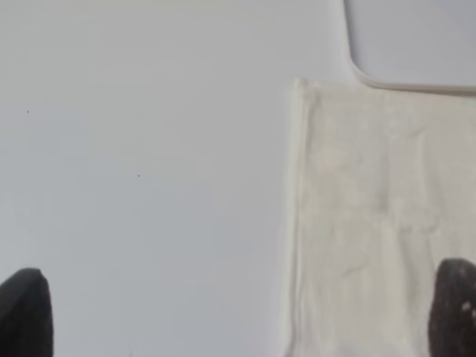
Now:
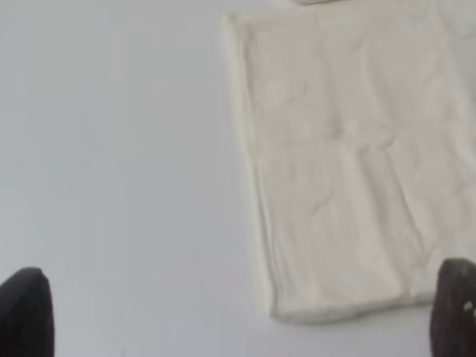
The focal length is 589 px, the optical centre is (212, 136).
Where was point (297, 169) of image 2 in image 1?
[337, 231]
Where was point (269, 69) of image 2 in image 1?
[328, 135]
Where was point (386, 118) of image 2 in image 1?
[432, 205]
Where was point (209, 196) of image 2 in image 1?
[247, 235]
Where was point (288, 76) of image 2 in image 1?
[345, 145]
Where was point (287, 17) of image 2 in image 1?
[354, 94]
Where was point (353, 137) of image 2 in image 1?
[397, 215]
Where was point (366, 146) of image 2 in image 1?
[408, 226]
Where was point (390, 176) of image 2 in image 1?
[426, 260]
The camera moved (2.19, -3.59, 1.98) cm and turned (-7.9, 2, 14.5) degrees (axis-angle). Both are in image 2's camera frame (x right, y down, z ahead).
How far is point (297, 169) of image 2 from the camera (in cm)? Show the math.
Same point in image 1: (337, 231)
Lens distortion: small
Without the rotation = (337, 231) rotated by (7.9, -2, -14.5) degrees = (324, 118)
Parallax in y = 118 - 169 = -51 px
Pixels from centre = 118 - 136 = -18 px
Depth = (focal length · move down - pixels from centre · move ahead) / parallax = (589 · (-3.59) - (-18) · 1.98) / (-51) = (-2114.51 - (-35.64)) / (-51) = -2078.87 / (-51) = 40.8 cm
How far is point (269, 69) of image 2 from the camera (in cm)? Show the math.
Same point in image 1: (328, 135)
Lens distortion: small
Without the rotation = (328, 135) rotated by (7.9, -2, -14.5) degrees = (294, 28)
Parallax in y = 28 - 69 = -41 px
Pixels from centre = 28 - 136 = -108 px
Depth = (focal length · move down - pixels from centre · move ahead) / parallax = (589 · (-3.59) - (-108) · 1.98) / (-41) = (-2114.51 - (-213.84)) / (-41) = -1900.67 / (-41) = 46.4 cm
